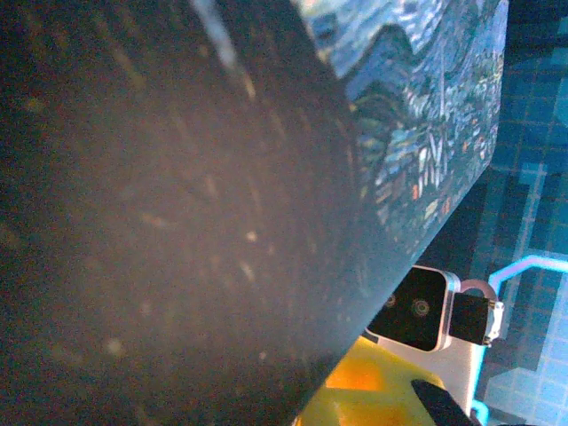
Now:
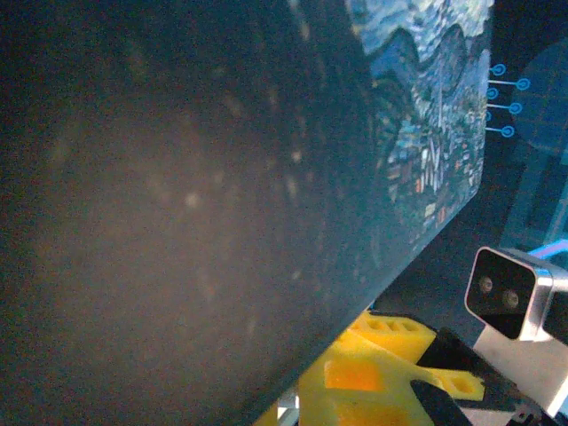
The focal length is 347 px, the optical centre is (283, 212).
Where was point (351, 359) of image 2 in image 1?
moved
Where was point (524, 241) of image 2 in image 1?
[494, 260]
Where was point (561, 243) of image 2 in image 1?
[528, 259]
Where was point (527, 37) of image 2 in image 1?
hidden
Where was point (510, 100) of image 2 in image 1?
hidden
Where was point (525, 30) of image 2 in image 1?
hidden
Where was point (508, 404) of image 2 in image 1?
out of view
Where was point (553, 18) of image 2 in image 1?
hidden
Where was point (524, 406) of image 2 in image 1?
out of view
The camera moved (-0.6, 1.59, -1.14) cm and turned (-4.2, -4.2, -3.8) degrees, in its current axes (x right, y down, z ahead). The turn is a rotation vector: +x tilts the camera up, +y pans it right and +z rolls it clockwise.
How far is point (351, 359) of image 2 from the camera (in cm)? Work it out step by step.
Same point in image 1: it moved, so can't triangulate
Estimated depth ~ 7.1 cm
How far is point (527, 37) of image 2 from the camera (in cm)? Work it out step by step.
Same point in image 1: hidden, so can't triangulate
Estimated depth ~ 52.9 cm
